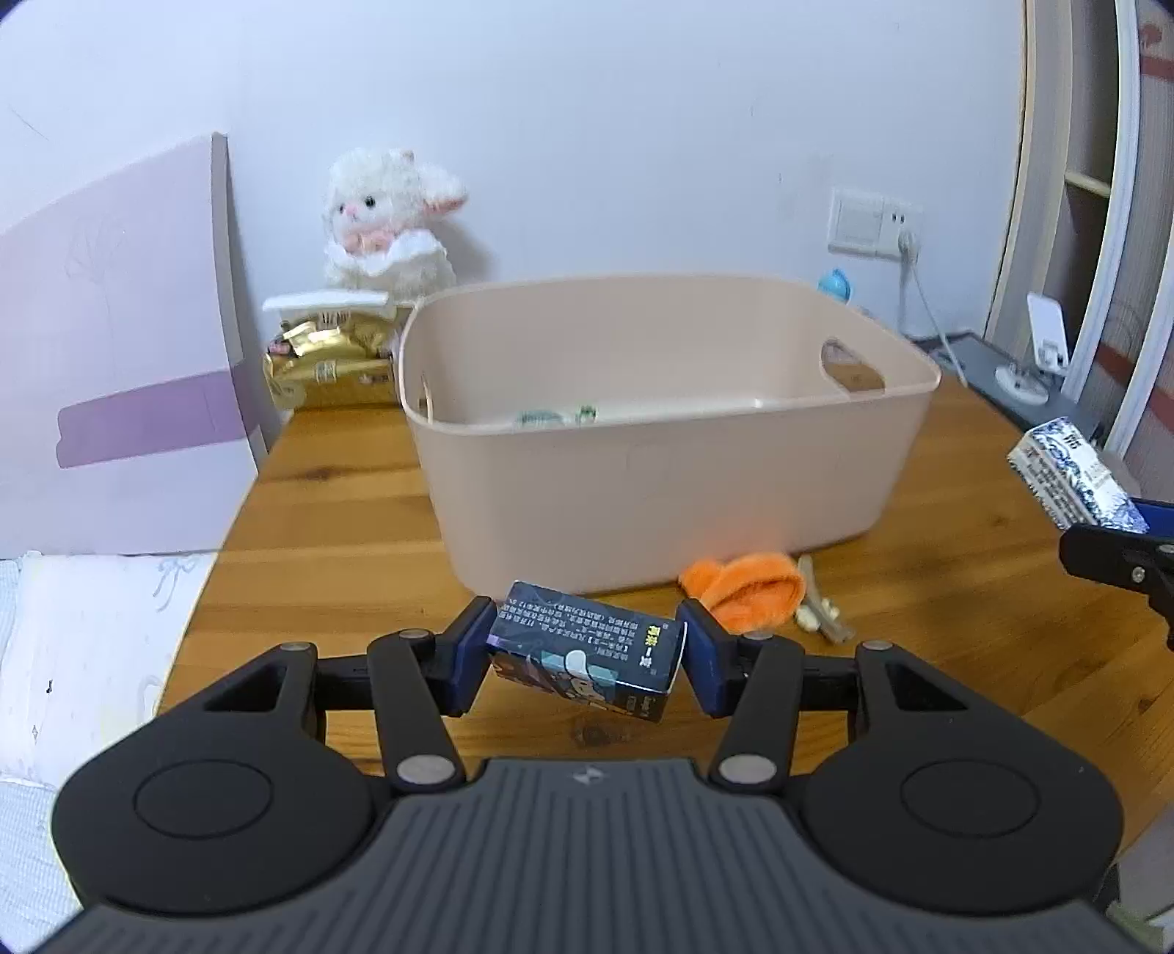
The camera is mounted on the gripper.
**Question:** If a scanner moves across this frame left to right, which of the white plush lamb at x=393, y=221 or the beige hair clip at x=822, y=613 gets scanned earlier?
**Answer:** the white plush lamb

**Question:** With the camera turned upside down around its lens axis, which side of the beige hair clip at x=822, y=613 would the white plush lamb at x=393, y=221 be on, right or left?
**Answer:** right

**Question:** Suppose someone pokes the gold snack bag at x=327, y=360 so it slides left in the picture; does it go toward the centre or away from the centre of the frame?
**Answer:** away from the centre

